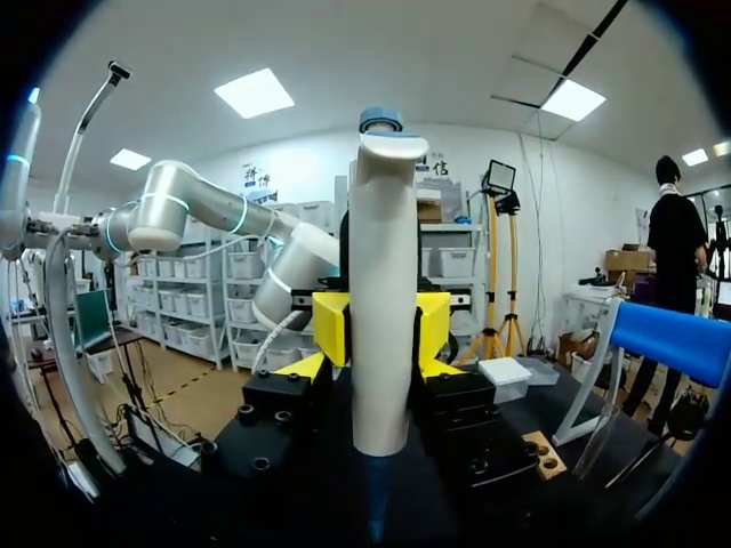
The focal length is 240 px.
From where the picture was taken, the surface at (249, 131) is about 224 centimetres away.
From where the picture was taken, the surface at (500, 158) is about 220 centimetres away.
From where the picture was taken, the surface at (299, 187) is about 244 centimetres away.
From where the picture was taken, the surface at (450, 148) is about 227 centimetres away.
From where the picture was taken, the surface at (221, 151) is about 254 centimetres away.
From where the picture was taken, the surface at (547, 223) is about 214 centimetres away.
